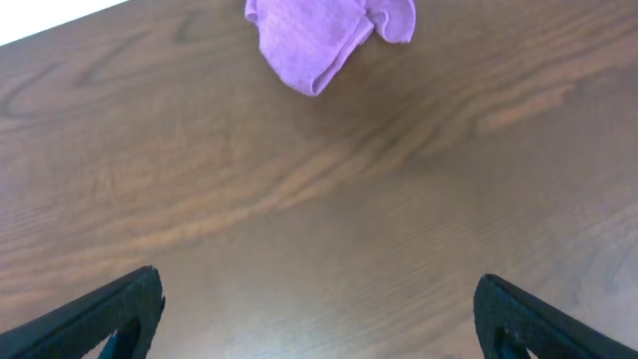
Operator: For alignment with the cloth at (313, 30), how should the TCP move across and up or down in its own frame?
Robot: 0.5cm to the left / 7.2cm up.
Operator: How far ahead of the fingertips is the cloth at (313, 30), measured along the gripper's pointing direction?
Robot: About 31.0cm.
